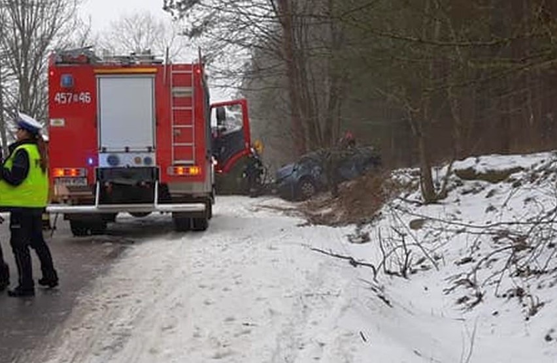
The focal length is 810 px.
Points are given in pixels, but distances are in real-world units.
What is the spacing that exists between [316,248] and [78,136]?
480 centimetres

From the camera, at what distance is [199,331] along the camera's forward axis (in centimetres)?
657

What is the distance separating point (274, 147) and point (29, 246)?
36.7 meters

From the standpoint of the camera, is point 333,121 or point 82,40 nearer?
point 333,121

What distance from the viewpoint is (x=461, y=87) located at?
7.86 m

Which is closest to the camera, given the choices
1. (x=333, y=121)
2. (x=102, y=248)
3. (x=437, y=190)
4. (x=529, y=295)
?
(x=529, y=295)

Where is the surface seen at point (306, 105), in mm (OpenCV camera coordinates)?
(912, -2500, 26672)

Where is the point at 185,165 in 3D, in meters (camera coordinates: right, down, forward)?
(-1.55, -0.27, 13.61)

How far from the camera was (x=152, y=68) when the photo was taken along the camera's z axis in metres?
13.7

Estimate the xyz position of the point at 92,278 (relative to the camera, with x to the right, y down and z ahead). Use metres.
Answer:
(-2.15, 1.12, 9.38)

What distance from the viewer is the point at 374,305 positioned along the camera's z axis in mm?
7484

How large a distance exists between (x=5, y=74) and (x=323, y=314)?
4351 cm

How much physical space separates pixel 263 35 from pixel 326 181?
7438mm

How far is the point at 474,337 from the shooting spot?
23.4 ft

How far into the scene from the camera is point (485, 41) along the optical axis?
7422 mm

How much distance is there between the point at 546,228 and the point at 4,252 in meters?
7.43

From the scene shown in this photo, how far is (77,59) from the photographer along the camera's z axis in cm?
1369

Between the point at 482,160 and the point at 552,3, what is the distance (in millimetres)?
7145

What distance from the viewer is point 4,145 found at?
43219 mm

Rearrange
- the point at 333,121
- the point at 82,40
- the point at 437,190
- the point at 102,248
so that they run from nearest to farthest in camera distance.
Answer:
1. the point at 102,248
2. the point at 437,190
3. the point at 333,121
4. the point at 82,40

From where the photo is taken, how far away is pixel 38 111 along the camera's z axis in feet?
157

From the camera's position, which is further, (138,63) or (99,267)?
(138,63)

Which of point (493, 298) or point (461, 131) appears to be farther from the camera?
point (461, 131)
